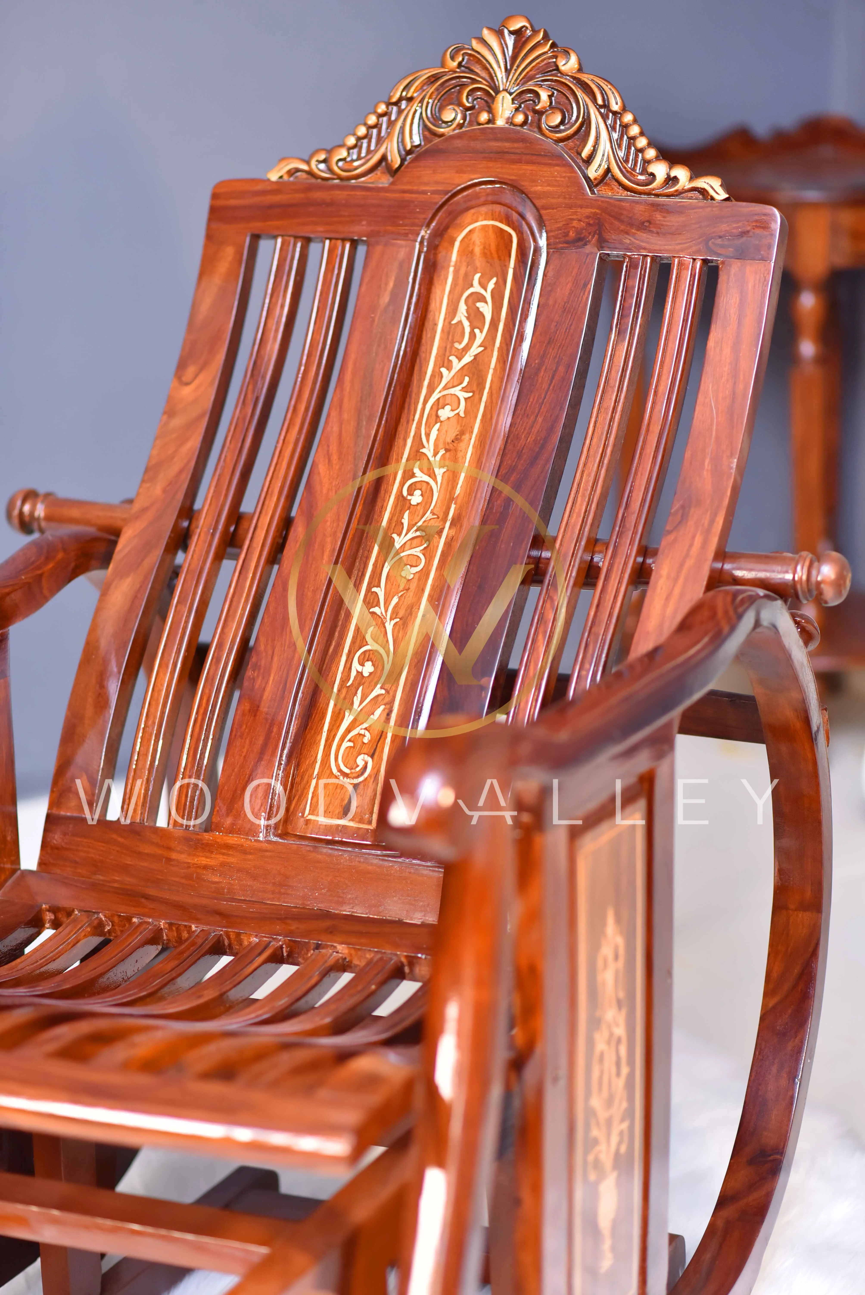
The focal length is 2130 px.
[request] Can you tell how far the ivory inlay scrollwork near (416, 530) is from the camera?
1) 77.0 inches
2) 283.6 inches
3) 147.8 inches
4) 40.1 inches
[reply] 1) 77.0 inches
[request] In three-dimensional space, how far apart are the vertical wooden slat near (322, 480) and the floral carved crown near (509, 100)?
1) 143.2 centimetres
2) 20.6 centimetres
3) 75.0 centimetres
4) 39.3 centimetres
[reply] 4) 39.3 centimetres
